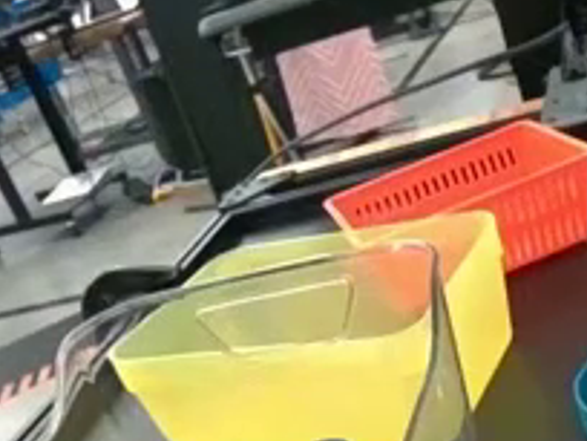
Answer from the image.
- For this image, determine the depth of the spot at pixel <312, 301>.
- Roughly 0.387 m.
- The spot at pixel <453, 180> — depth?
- Roughly 0.623 m.
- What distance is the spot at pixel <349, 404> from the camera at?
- Roughly 0.410 m.
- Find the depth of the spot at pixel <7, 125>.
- Roughly 5.377 m.
